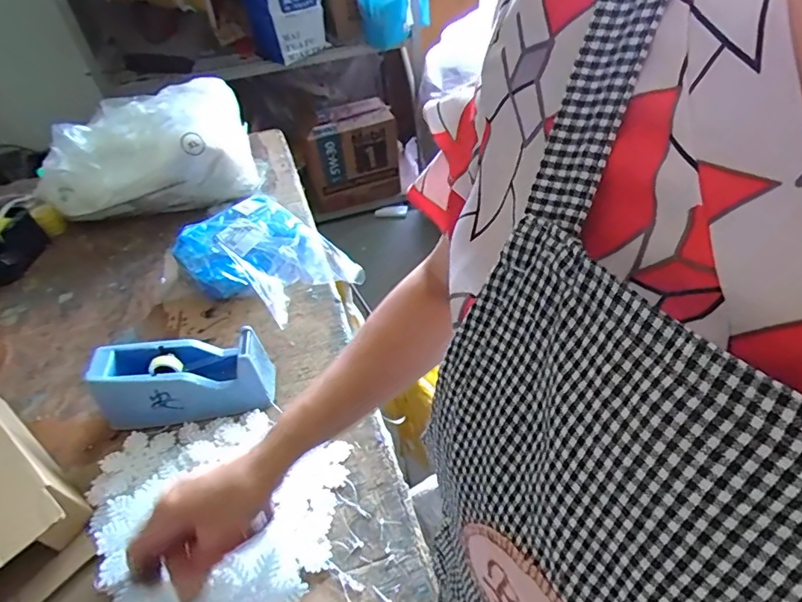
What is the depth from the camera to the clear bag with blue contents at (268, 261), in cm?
79.6
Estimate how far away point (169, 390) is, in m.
0.589
